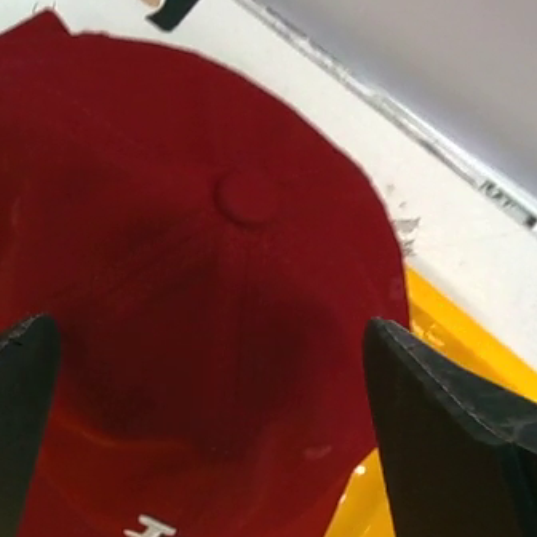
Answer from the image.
In order to align with the red fabric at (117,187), should the arm translate left or right?
Left
Say the depth of the white logo. Roughly is fine.
0.19 metres
Operator question: is the white logo on the right of the gripper?
No
In gripper-forward terms, how far away is the red fabric from the tips? Roughly is fine.
0.03 metres
